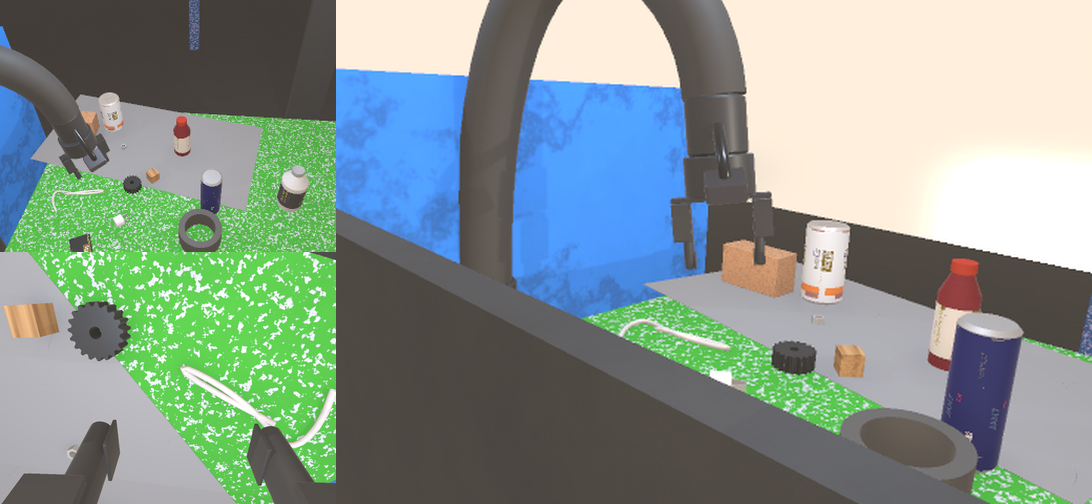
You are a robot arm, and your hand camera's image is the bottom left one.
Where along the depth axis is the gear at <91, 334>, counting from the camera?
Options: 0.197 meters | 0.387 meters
0.197 meters
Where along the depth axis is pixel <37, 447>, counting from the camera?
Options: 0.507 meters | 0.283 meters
0.283 meters
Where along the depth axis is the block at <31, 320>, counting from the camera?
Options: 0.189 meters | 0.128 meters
0.189 meters
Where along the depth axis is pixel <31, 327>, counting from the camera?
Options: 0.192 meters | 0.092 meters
0.192 meters
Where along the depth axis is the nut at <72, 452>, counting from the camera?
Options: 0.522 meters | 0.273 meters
0.273 meters
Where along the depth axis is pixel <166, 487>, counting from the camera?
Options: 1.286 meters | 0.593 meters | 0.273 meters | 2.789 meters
0.273 meters
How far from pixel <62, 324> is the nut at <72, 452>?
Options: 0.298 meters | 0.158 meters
0.158 meters
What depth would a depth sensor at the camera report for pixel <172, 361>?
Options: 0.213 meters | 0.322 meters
0.213 meters
